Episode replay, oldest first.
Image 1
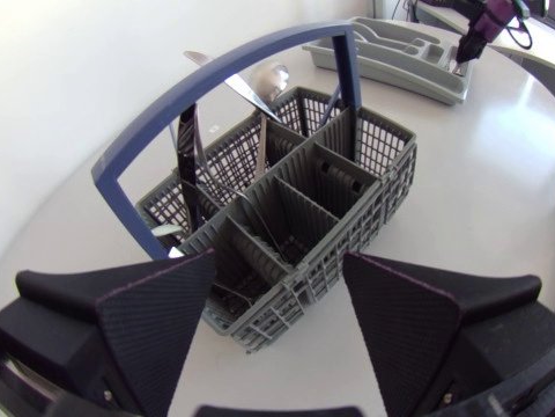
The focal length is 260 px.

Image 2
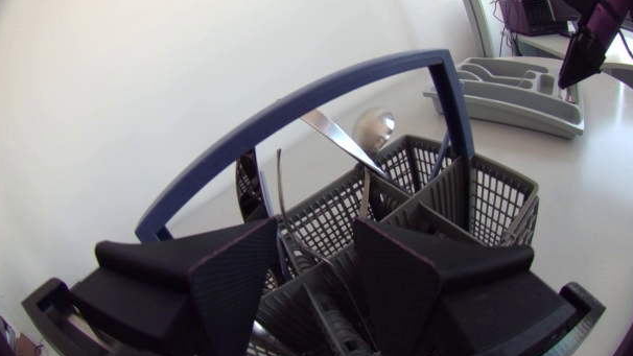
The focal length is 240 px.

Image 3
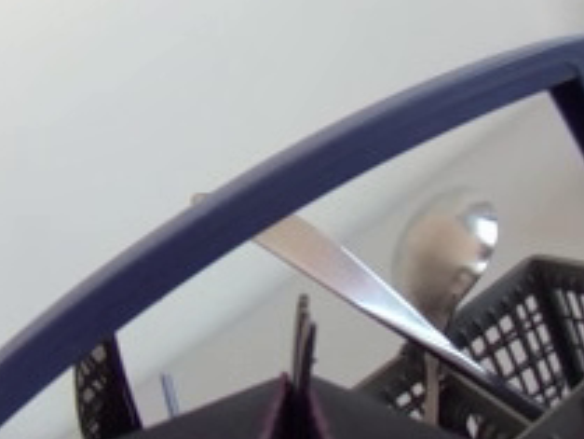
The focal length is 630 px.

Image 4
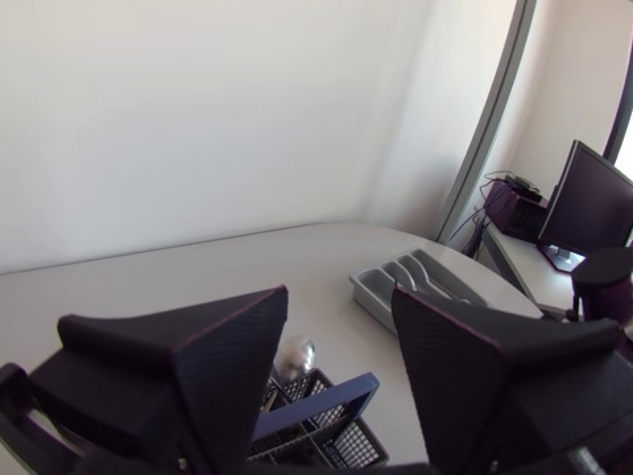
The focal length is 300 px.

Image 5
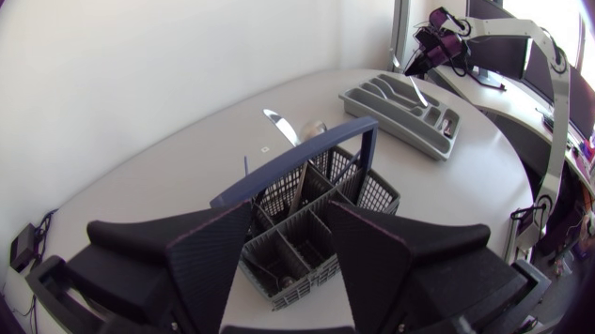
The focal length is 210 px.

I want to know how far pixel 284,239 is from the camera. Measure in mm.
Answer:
~246mm.
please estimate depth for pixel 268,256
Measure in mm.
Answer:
~281mm.
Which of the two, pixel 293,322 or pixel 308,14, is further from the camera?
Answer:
Pixel 308,14.
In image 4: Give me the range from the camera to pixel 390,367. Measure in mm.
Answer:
~509mm.
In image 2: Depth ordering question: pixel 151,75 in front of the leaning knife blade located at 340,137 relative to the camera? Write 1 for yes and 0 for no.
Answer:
0
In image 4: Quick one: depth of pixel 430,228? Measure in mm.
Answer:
~1437mm.
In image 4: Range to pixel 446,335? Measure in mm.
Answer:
~60mm.
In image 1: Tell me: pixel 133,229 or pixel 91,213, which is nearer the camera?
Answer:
Pixel 133,229.
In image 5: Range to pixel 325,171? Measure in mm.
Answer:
~381mm.
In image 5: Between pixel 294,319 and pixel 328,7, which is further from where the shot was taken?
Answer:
Pixel 328,7.
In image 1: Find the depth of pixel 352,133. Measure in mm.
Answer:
~260mm.
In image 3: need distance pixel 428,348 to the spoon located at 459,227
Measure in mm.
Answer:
~48mm.
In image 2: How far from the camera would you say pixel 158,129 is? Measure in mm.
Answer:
~501mm.
